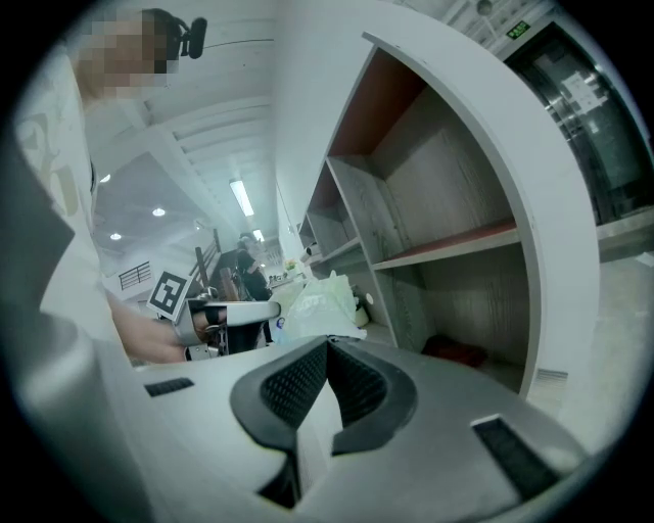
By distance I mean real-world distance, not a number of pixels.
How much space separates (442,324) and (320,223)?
543 millimetres

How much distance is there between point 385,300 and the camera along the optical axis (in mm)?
305

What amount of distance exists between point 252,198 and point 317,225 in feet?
8.31

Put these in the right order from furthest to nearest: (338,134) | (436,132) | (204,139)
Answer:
(204,139), (338,134), (436,132)

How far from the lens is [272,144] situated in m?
1.69

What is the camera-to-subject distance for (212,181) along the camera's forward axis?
1.93 meters

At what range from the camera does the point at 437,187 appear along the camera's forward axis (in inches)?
9.49

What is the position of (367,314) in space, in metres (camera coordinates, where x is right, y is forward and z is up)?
(0.189, 0.691, -0.265)

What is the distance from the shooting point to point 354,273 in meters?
0.70

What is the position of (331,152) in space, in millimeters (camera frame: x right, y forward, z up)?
(10, 316, 244)

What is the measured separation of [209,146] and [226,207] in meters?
1.44

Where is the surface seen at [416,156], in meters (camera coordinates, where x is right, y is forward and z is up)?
(0.181, 0.255, 0.207)

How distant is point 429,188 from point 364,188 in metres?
0.14

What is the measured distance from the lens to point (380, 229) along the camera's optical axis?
33.0 cm

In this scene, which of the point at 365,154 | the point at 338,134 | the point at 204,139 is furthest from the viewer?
the point at 204,139

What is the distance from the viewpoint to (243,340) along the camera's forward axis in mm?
213

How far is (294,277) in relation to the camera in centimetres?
205.2

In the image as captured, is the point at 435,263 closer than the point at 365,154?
Yes

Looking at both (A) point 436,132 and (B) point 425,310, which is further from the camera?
(B) point 425,310

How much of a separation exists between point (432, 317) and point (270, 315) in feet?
1.24

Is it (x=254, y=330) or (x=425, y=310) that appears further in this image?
(x=425, y=310)

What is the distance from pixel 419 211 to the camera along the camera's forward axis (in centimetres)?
29.9

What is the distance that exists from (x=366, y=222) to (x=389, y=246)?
7.7cm
